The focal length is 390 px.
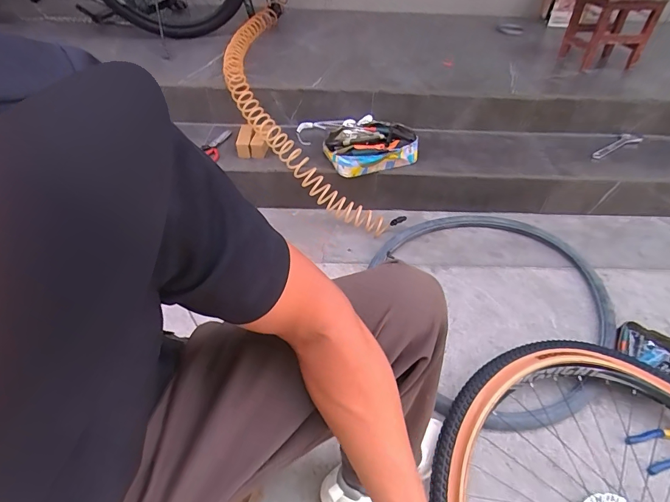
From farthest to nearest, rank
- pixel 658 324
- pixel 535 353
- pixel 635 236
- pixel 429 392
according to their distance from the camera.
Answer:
pixel 635 236
pixel 658 324
pixel 535 353
pixel 429 392

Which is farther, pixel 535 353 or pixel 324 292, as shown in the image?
pixel 535 353

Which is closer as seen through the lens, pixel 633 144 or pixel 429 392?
pixel 429 392

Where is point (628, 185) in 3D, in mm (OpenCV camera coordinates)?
(902, -203, 1203)

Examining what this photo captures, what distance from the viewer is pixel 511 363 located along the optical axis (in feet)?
2.638

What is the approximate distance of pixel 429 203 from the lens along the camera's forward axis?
134.9 cm

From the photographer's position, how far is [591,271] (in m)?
1.124

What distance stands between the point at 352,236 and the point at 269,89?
63.6 centimetres

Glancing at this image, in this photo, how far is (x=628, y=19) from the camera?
1352 mm

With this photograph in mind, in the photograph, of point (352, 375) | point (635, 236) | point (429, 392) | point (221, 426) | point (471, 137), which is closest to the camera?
point (352, 375)

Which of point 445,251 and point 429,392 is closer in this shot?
point 429,392

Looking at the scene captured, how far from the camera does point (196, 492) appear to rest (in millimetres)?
382

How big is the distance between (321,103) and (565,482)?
50.79 inches

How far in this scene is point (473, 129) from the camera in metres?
1.528

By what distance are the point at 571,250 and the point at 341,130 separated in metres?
0.839

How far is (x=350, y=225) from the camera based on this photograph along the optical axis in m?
1.293

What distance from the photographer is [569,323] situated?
1.016 m

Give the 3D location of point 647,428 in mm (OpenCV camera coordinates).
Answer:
(664, 377, 835)

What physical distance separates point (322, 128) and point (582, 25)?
97.7 cm

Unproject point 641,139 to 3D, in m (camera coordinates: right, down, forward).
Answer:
(1.039, -0.380, 1.331)

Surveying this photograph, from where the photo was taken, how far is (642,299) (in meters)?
1.060

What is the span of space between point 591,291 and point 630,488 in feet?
1.597

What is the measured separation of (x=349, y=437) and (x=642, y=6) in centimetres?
149.4
